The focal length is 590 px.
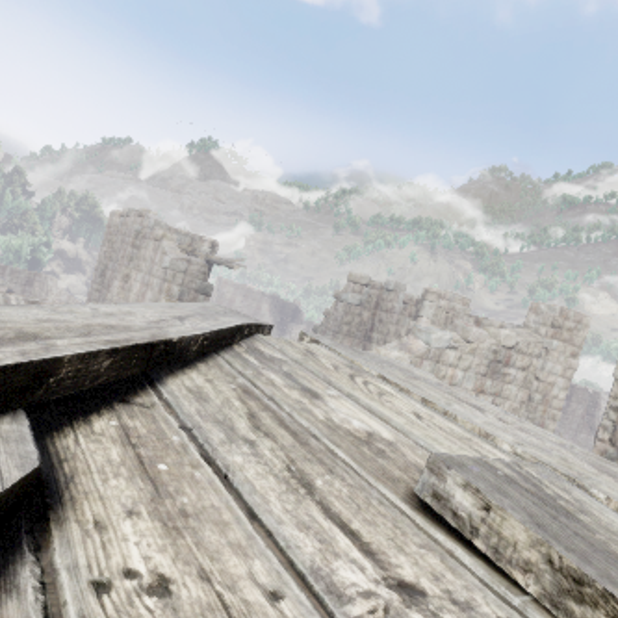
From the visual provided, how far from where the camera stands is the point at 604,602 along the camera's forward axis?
1494 mm

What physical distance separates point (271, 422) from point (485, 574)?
1.03 meters

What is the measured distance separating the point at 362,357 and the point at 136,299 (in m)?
21.0

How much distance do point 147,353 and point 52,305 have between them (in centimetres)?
57

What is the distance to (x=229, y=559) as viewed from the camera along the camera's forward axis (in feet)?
4.66

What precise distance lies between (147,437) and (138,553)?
2.21 ft

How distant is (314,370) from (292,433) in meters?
1.26

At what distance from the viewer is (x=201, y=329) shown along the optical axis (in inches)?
123

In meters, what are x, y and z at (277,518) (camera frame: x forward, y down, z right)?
(1.69, 0.60, -0.10)

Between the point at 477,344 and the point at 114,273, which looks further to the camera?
the point at 114,273

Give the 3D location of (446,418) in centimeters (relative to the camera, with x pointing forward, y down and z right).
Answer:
(345, 63, 76)

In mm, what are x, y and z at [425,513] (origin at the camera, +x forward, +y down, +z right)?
(2057, 695, 385)

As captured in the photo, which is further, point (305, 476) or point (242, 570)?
point (305, 476)

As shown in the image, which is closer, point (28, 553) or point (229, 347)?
point (28, 553)

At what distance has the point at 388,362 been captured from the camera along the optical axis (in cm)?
450

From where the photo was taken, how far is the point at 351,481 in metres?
2.13

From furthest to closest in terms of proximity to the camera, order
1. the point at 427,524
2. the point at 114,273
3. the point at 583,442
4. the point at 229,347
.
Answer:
the point at 583,442 → the point at 114,273 → the point at 229,347 → the point at 427,524

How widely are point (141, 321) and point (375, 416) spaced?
1266 mm

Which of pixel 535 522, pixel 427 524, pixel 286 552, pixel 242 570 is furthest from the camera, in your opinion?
pixel 427 524

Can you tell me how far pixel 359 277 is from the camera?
85.6ft

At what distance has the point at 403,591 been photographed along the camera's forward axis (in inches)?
60.3

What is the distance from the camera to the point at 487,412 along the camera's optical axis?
145 inches

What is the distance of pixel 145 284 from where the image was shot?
23459mm
